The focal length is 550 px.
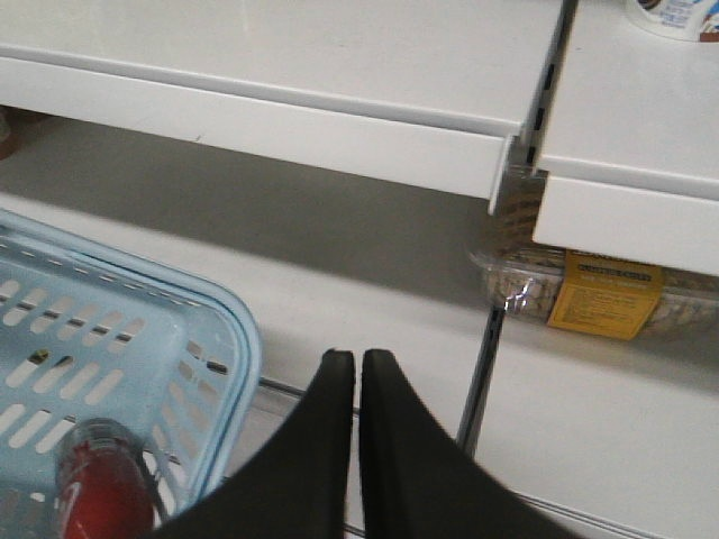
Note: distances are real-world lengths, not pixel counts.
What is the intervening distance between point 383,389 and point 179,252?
0.578m

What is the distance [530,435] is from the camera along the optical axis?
45.3 centimetres

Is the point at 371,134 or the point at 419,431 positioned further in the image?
the point at 371,134

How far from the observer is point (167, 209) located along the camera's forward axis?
0.690 metres

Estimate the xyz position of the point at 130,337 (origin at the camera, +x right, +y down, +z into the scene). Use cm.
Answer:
(-17.1, 6.3, 41.0)

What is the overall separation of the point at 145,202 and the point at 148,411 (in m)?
0.368

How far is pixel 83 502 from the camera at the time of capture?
0.340 meters

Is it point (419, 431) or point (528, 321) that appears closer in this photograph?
point (419, 431)

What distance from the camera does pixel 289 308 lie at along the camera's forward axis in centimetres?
56.4

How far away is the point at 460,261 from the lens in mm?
604

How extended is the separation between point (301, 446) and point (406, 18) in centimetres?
30.0

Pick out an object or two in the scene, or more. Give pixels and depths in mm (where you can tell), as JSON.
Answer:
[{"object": "coke bottle", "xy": [103, 486], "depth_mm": 346}, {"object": "basket", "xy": [229, 359]}]

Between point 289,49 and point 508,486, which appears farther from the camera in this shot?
point 508,486

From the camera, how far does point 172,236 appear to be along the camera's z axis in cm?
65.3

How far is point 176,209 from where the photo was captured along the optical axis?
2.262 ft

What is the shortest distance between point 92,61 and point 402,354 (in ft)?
1.137

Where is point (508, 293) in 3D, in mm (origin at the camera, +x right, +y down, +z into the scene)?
(135, 39, 516)

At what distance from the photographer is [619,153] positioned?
22.1cm
